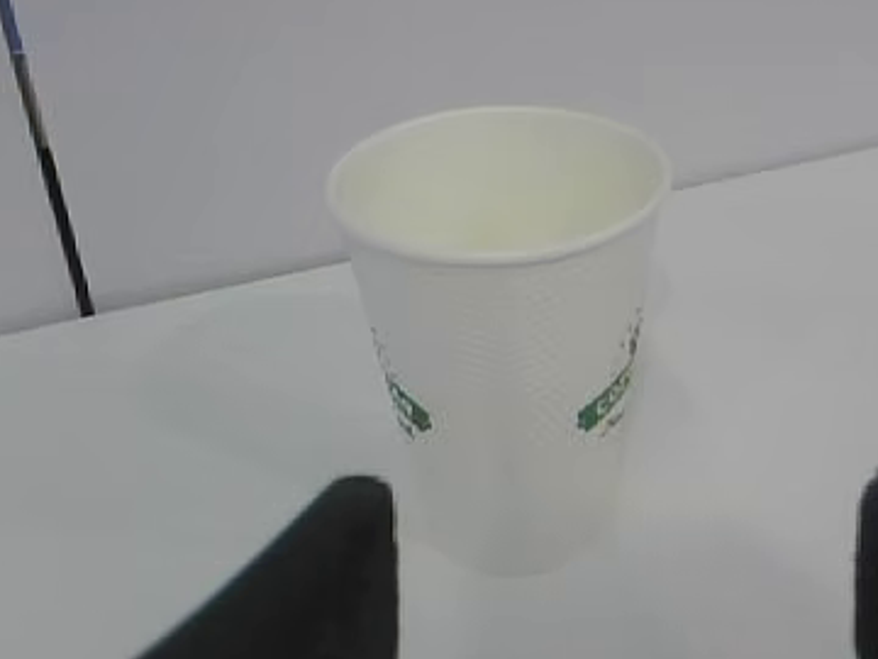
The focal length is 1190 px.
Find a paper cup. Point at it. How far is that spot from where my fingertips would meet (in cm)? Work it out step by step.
Where the fingertips would meet: pixel (636, 576), depth ≈ 12.0 cm
Paper cup: pixel (498, 225), depth ≈ 38.0 cm
Forward = object depth - fingertip depth = 38.0 - 12.0 = 26.0 cm
Right of the fingertips ≈ -3.9 cm
Down from the fingertips ≈ -4.1 cm
Distance = √(forward² + right² + down²) = √(26.0² + (-3.9)² + (-4.1)²) = 26.6 cm
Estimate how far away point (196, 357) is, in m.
0.474
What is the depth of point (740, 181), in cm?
60.4
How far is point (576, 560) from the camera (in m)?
0.371
